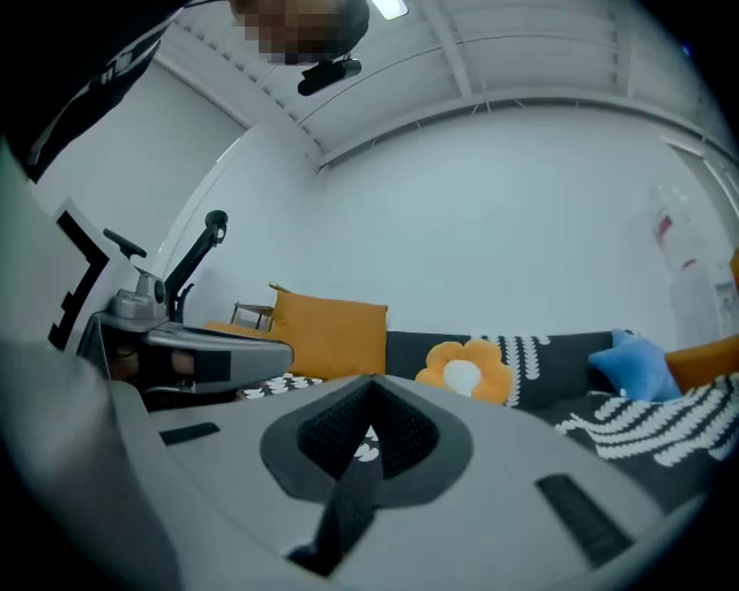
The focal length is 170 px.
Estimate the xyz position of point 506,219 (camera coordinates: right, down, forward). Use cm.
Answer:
(68.1, -37.7, 72.6)

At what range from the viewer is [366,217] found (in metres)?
1.275

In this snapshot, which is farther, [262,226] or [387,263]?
[262,226]

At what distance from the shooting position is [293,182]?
5.353 ft

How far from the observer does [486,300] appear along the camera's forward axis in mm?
662

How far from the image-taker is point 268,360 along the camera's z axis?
10.1cm

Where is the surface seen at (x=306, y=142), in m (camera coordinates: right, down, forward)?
(-0.832, -1.908, 1.719)

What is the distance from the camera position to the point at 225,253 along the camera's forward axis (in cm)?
116.8

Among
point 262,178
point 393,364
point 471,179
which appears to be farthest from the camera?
point 262,178

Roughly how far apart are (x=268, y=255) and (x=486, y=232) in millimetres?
1660

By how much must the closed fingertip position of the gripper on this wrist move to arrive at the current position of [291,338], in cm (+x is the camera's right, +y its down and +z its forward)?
(-31.6, 12.7, 54.3)

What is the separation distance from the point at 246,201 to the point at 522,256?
2.036m

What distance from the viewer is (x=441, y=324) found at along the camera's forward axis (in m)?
0.722

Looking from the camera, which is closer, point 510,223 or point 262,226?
point 510,223

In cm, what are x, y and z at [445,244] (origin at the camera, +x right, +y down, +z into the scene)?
(38.0, -26.1, 86.1)

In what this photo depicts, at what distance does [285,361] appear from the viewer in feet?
0.368

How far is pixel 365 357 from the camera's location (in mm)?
694

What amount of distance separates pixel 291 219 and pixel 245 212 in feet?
1.508

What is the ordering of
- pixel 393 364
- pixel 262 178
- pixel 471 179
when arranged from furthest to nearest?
pixel 262 178 → pixel 471 179 → pixel 393 364

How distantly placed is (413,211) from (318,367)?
1.039 metres

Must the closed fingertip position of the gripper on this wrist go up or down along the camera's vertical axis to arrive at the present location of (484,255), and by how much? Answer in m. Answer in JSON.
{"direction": "up", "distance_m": 0.232}

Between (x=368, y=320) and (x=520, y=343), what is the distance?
0.611 m

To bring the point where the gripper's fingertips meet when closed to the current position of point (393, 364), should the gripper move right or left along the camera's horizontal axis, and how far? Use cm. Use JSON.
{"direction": "right", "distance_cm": 9.3}

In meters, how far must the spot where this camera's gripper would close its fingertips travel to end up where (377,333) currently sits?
0.661

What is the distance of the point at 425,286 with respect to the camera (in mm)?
830

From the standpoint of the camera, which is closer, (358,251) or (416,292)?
(416,292)

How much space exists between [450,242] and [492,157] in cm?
80.0
